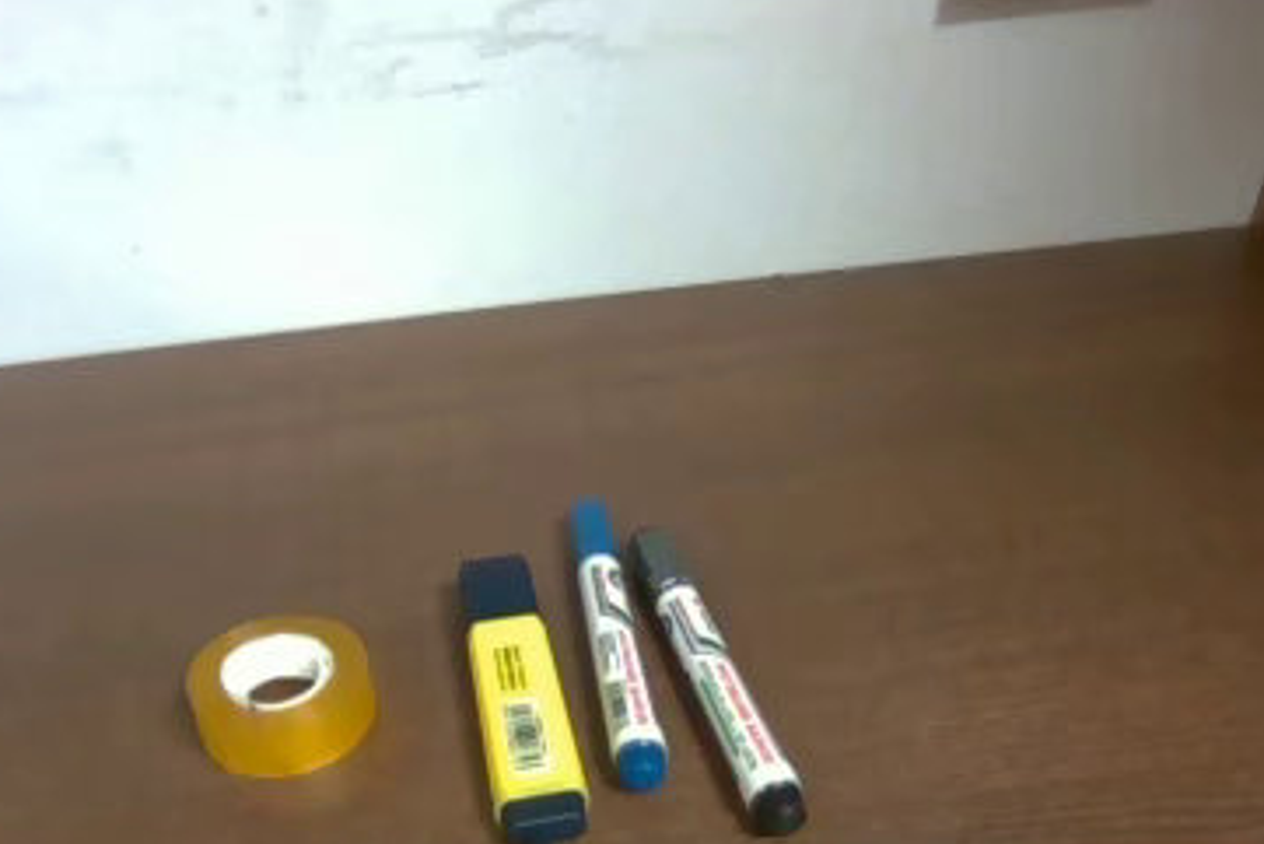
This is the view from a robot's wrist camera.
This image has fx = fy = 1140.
Input: How much jaw opening does the yellow tape roll at [281, 674] require?
Output: about 50 mm
